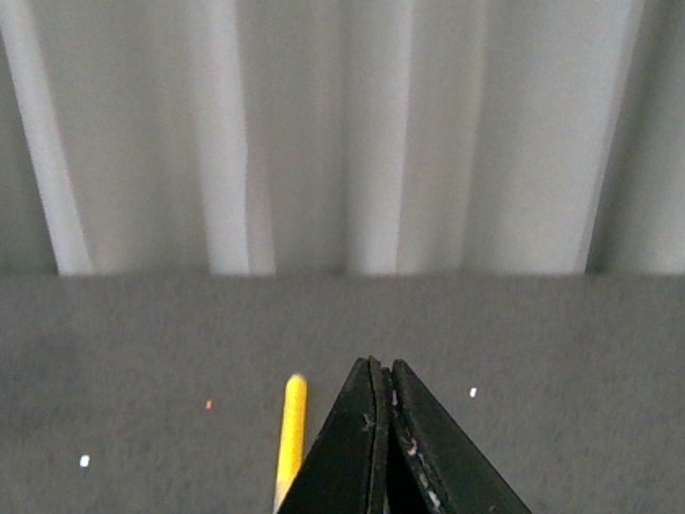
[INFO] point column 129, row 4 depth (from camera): 0.540 m.
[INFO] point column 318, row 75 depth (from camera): 0.583 m.
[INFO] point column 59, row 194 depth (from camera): 0.592 m.
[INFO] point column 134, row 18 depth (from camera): 0.548 m.
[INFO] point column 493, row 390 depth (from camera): 0.511 m.
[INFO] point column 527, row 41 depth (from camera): 0.559 m.
